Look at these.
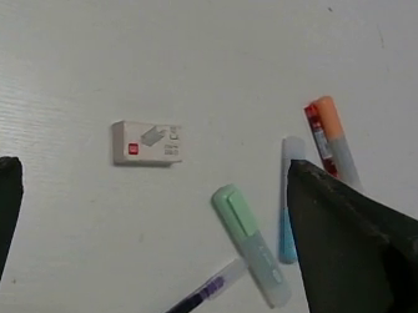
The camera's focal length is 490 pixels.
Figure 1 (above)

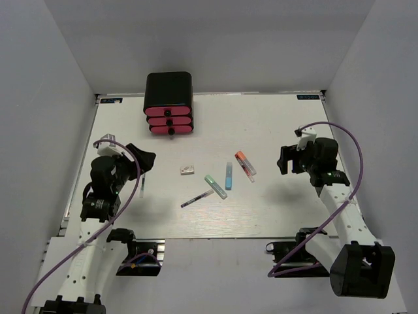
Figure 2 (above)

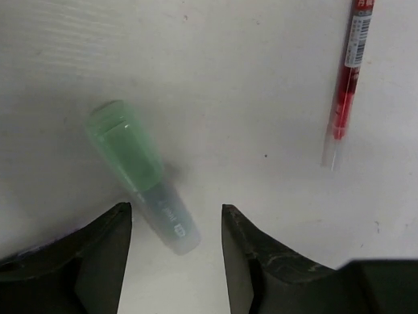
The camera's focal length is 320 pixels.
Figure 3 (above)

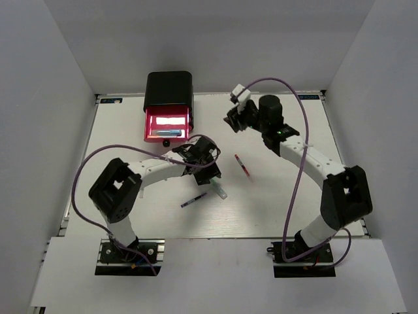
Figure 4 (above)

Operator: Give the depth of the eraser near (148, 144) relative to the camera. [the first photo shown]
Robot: I'd estimate 373 mm.
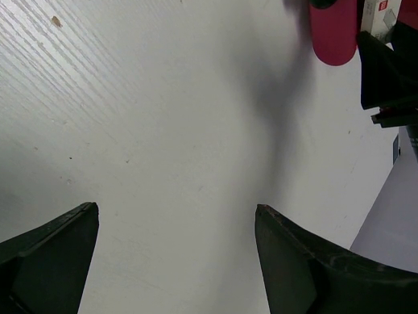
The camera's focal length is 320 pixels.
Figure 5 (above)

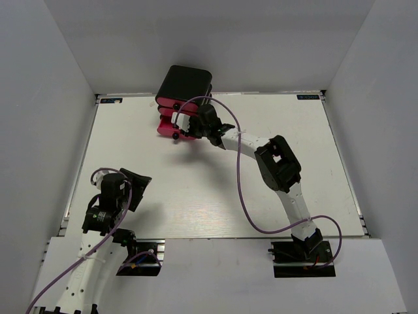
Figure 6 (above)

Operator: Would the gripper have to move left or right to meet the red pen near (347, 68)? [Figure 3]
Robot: Confirmed: right.
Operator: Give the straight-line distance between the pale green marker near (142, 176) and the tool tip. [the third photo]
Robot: The fingertips are 26 mm from the pale green marker near (142, 176).
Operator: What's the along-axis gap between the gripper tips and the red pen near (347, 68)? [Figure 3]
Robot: That'd be 97 mm.
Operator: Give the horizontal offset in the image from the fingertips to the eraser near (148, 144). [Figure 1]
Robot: Looks like 12 mm to the left.
